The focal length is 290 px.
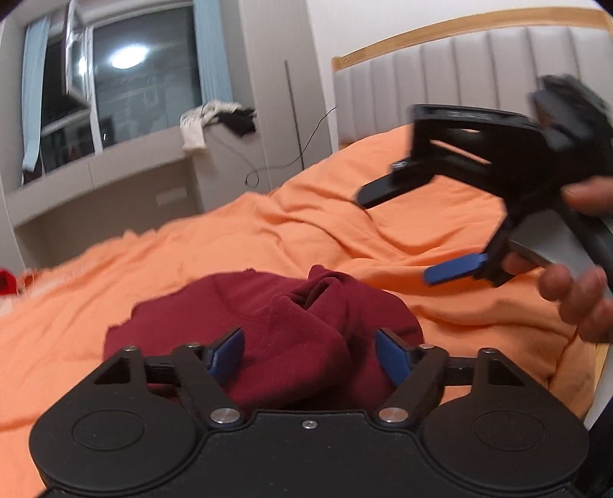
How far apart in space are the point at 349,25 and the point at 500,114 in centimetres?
192.3

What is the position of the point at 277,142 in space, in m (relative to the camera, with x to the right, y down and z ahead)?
(-0.249, -0.866, 1.879)

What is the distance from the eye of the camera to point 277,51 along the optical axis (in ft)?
5.384

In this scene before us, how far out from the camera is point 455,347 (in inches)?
8.33

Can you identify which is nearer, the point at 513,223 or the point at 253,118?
the point at 513,223

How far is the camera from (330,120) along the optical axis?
195.4cm

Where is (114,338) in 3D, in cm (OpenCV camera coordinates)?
(-22.3, 8.2, 25.8)

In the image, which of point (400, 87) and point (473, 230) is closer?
point (473, 230)

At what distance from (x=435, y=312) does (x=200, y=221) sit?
57.9cm

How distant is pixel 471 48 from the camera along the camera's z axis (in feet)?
2.255

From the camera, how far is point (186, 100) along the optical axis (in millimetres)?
2149

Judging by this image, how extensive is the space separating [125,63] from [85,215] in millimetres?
1436

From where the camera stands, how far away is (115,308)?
1.146 ft

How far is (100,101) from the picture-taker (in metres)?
1.683

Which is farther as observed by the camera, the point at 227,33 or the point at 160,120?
the point at 160,120

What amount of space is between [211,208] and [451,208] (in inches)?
65.59

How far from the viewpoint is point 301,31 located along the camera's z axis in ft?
5.419
